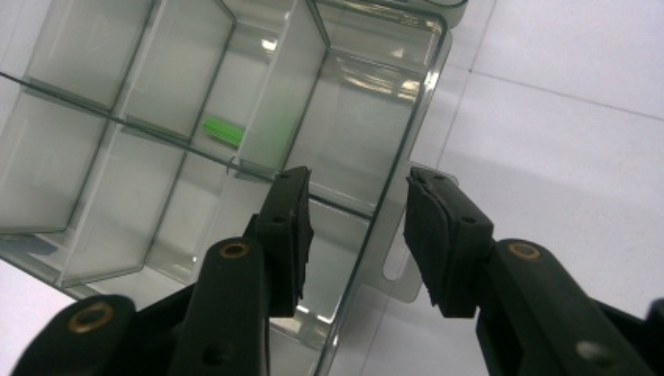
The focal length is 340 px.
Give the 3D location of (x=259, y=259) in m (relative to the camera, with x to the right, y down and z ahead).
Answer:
(-0.014, 0.014, 0.066)

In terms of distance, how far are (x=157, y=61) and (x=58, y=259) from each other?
116mm

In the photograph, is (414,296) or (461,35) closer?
(414,296)

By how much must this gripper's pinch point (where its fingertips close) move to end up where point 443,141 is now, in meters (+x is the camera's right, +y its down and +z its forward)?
(0.037, -0.025, 0.026)

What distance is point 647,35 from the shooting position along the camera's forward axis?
127mm

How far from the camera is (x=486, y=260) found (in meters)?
0.069

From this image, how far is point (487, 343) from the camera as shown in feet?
0.208

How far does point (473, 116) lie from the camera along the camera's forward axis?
0.137 m

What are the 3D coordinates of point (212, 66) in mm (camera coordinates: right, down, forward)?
(-55, -56, 156)

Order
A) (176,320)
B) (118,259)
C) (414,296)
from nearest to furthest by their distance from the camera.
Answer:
1. (176,320)
2. (414,296)
3. (118,259)

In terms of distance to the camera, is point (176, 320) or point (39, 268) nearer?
point (176, 320)

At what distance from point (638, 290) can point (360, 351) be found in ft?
0.340

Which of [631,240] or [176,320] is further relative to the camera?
[631,240]

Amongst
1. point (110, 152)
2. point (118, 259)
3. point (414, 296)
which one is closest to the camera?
point (414, 296)

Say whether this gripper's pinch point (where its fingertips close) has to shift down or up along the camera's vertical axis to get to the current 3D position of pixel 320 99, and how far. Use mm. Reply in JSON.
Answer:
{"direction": "up", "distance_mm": 45}

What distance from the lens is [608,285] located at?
12.3 cm

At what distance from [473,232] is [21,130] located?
170mm

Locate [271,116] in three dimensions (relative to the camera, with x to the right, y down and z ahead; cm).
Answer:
(-2.1, -2.5, 12.2)

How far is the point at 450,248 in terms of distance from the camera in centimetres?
7.1

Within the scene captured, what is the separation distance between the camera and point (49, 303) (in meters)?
0.171

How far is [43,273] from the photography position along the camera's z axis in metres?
0.124

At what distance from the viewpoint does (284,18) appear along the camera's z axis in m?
0.155

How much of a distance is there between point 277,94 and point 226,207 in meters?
0.060

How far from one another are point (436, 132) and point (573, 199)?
0.187 ft

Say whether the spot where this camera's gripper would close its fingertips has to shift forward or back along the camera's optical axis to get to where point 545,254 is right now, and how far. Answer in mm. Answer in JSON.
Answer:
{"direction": "back", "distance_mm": 48}

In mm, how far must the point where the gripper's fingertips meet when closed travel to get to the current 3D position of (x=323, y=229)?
36

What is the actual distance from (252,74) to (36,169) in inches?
4.02
